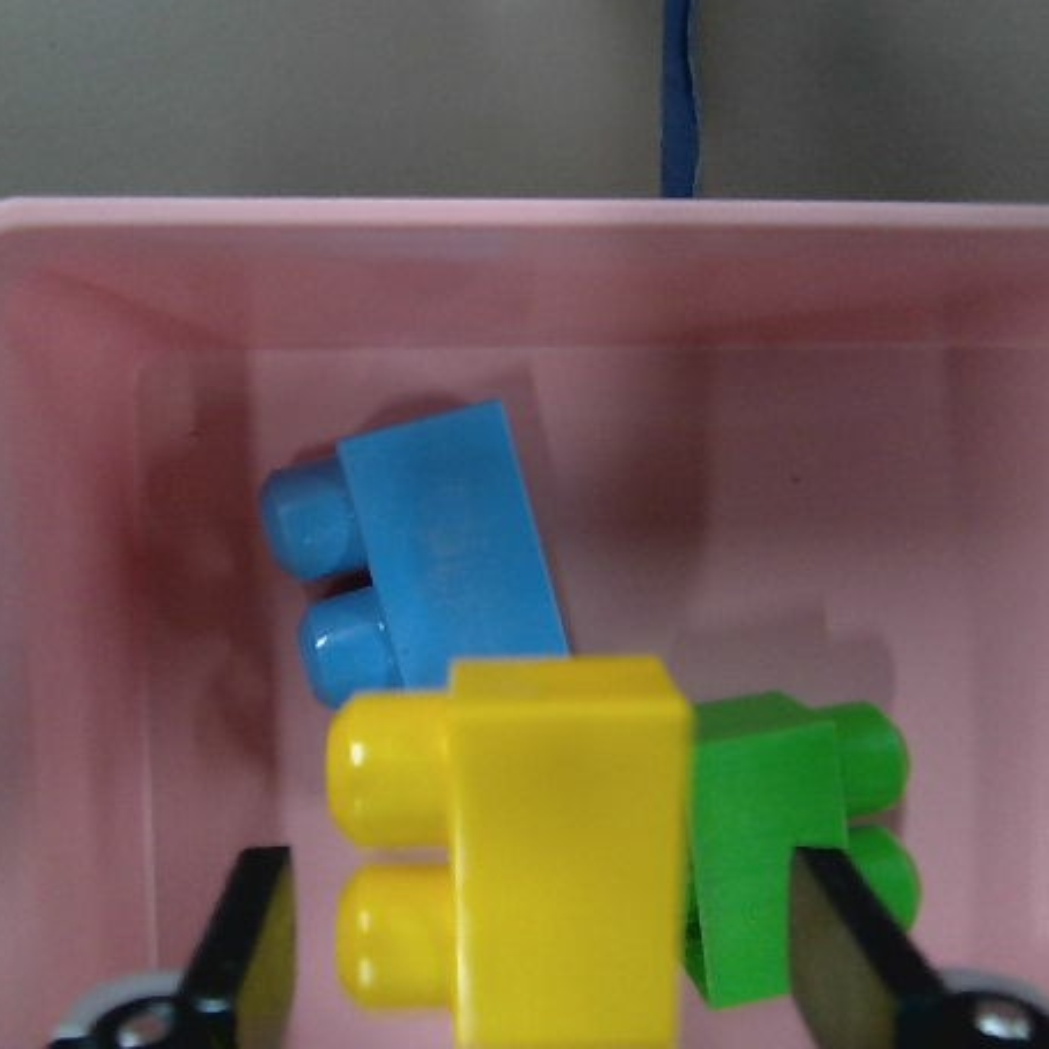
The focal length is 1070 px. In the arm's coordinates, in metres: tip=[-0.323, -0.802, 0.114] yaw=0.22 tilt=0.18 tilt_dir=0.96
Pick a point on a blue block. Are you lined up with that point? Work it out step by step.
Blue block: pixel (422, 507)
Spot straight below the gripper: (546, 871)
Error right in the picture ≈ -0.012 m
Error up in the picture ≈ 0.057 m
Picture right, in the arm's axes = (cos(yaw), sin(yaw)) = (cos(0.22), sin(0.22)) = (0.976, 0.218)
Picture up, in the arm's axes = (-sin(yaw), cos(yaw)) = (-0.218, 0.976)
Move = error right * picture right + error up * picture up = -0.012 * (0.976, 0.218) + 0.057 * (-0.218, 0.976) = (-0.024, 0.053) m
New position = tip + move = (-0.323, -0.802) + (-0.024, 0.053) = (-0.347, -0.749) m
Length of the move = sqrt((-0.024)^2 + 0.053^2) = 0.058 m
Lined up (within 0.02 m)? 0.058 >= 0.02, so no
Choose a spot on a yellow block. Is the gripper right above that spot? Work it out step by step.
Yellow block: pixel (544, 771)
Spot straight below the gripper: (546, 871)
Error right in the picture ≈ 0.000 m
Error up in the picture ≈ 0.015 m
Picture right, in the arm's axes = (cos(yaw), sin(yaw)) = (cos(0.22), sin(0.22)) = (0.976, 0.218)
Picture up, in the arm's axes = (-sin(yaw), cos(yaw)) = (-0.218, 0.976)
Move = error right * picture right + error up * picture up = 0.000 * (0.976, 0.218) + 0.015 * (-0.218, 0.976) = (-0.003, 0.015) m
New position = tip + move = (-0.323, -0.802) + (-0.003, 0.015) = (-0.326, -0.787) m
Length of the move = sqrt((-0.003)^2 + 0.015^2) = 0.015 m
Lined up (within 0.02 m)? 0.015 < 0.02, so yes
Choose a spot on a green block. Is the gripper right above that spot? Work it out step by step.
Green block: pixel (783, 774)
Spot straight below the gripper: (546, 871)
Error right in the picture ≈ 0.069 m
Error up in the picture ≈ -0.006 m, ignoring height (the point only appears above the landing spot because of the viewpoint)
Picture right, in the arm's axes = (cos(yaw), sin(yaw)) = (cos(0.22), sin(0.22)) = (0.976, 0.218)
Picture up, in the arm's axes = (-sin(yaw), cos(yaw)) = (-0.218, 0.976)
Move = error right * picture right + error up * picture up = 0.069 * (0.976, 0.218) + (-0.006) * (-0.218, 0.976) = (0.069, 0.009) m
New position = tip + move = (-0.323, -0.802) + (0.069, 0.009) = (-0.254, -0.793) m
Length of the move = sqrt(0.069^2 + 0.009^2) = 0.070 m
Lined up (within 0.02 m)? 0.070 >= 0.02, so no
